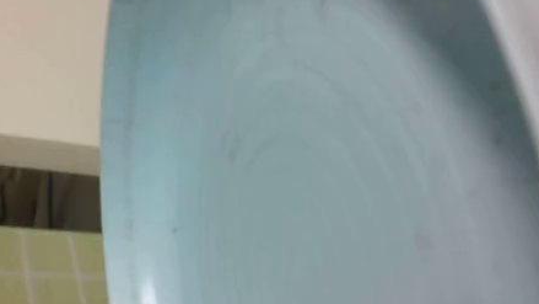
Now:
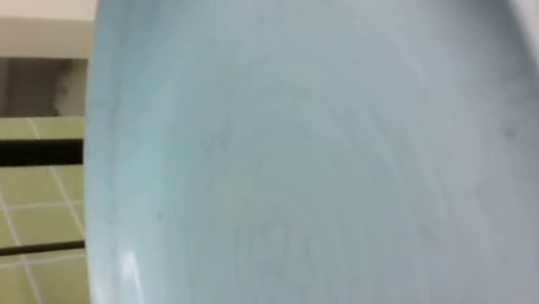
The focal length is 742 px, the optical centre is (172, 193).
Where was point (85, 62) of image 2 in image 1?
hidden
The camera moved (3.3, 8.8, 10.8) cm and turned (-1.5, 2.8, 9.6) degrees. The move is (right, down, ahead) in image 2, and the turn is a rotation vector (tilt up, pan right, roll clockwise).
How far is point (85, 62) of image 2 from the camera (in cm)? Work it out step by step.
Match in image 1: hidden, so can't triangulate
Depth by eye ≈ 62.2 cm
